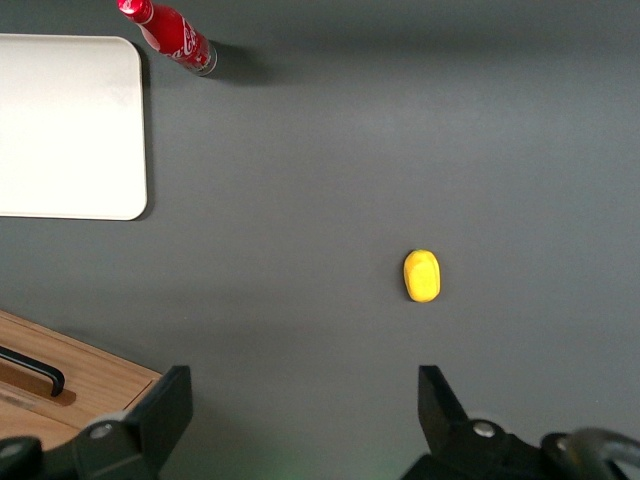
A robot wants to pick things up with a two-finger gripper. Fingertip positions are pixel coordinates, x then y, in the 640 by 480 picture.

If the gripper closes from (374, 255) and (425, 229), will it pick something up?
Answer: No

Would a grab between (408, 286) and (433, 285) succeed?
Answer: No

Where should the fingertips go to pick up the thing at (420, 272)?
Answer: [[396, 277], [442, 269]]

